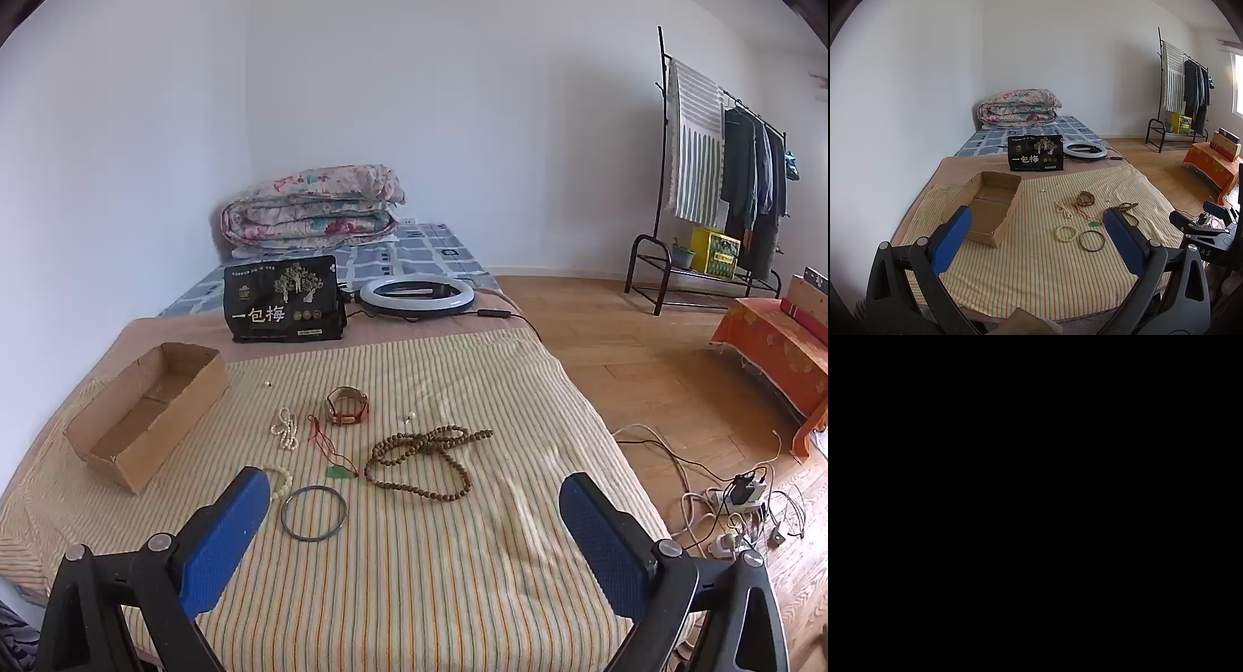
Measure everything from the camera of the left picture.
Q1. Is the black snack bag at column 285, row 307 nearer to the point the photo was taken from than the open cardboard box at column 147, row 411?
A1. No.

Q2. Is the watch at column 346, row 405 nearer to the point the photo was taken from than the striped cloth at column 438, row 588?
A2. No.

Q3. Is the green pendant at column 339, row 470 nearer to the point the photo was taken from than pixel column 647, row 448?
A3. Yes.

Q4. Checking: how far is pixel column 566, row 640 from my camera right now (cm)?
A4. It's 18.3 centimeters away.

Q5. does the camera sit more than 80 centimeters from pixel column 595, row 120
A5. Yes.

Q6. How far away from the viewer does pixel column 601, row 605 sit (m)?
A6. Depth: 0.205 meters.

